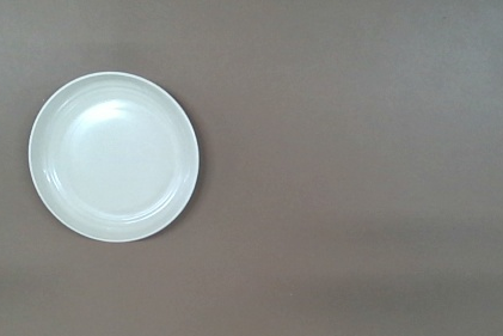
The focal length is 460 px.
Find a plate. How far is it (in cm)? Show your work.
Pixel: (112, 141)
Endpoints: (29, 156), (198, 156)
Apparent size = 198 - 29 = 169 px
True size ≈ 19.9 cm
Distance from the camera = focal length × true size / apparent size = 460 × 19.9 / 169 = 54.2 cm
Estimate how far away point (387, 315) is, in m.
0.595
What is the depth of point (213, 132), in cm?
55.5
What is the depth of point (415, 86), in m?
0.540
